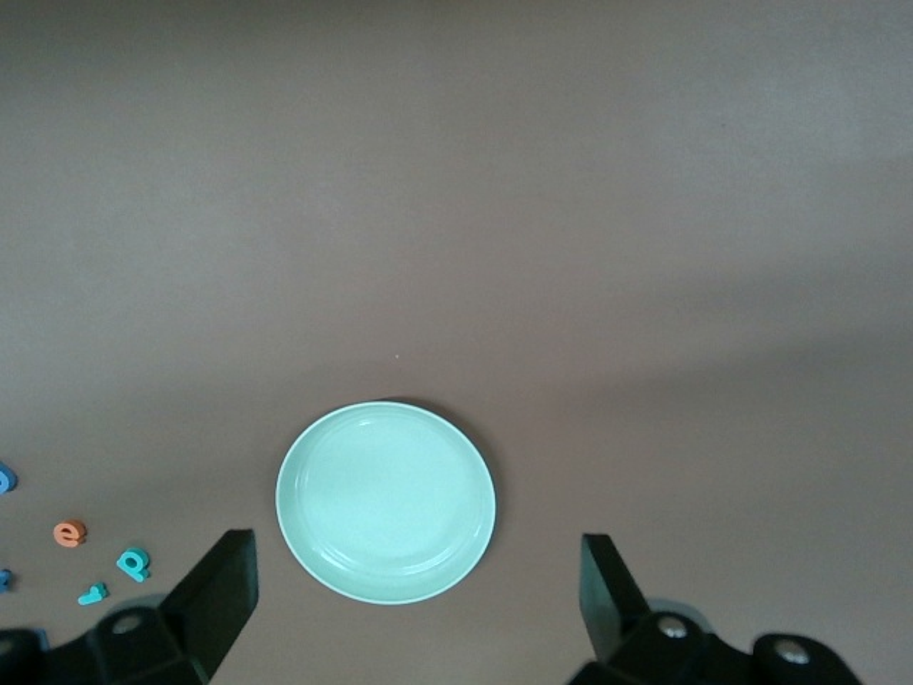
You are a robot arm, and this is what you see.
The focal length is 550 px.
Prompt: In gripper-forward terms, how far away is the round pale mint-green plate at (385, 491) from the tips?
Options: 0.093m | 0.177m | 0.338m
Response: 0.338m

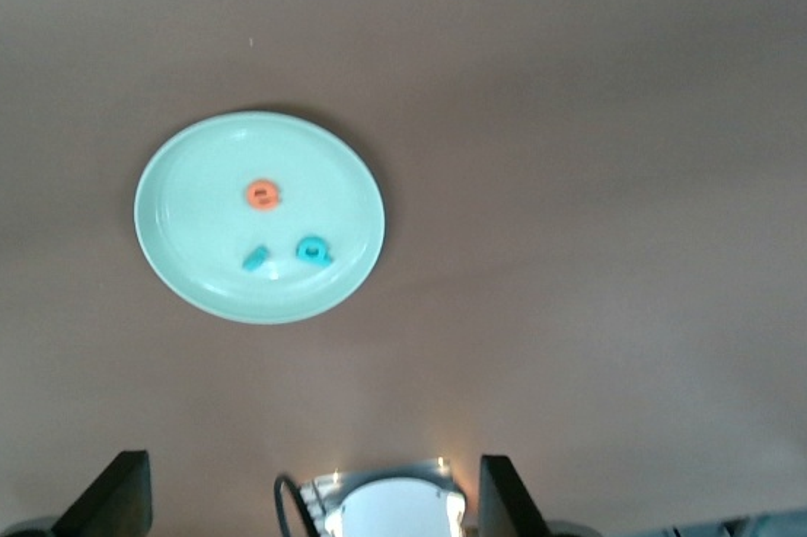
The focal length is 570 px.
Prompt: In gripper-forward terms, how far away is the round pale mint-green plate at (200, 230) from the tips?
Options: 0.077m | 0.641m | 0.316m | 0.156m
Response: 0.316m

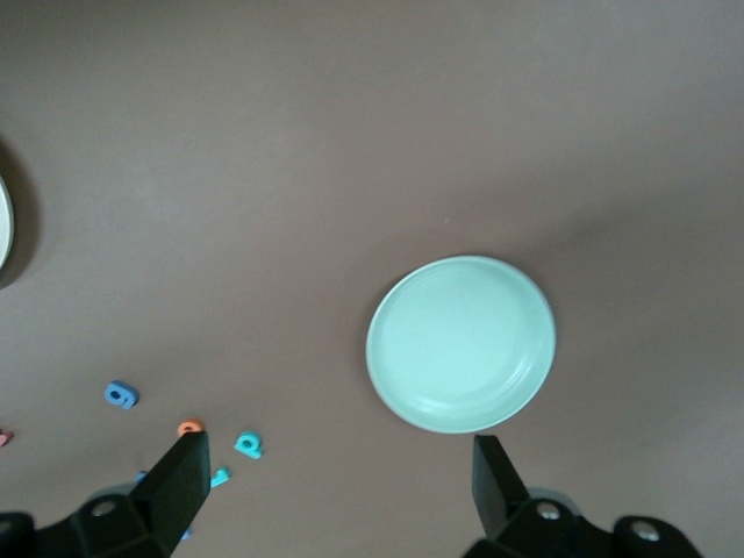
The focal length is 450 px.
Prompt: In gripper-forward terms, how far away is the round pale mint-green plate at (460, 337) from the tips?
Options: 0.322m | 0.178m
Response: 0.322m

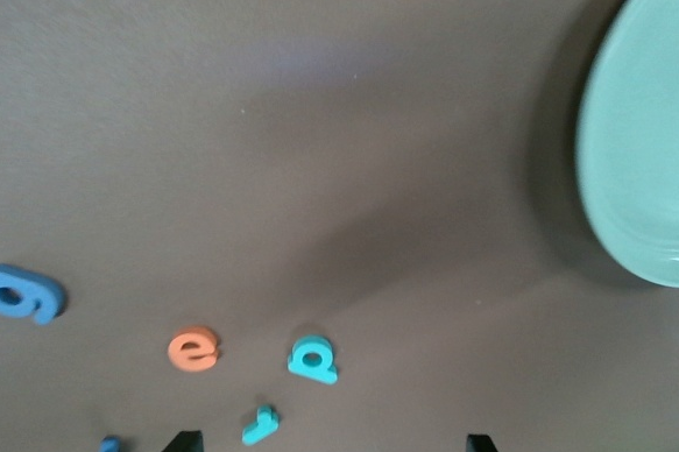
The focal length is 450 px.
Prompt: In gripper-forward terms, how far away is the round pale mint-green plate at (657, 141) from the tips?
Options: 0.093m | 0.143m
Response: 0.093m

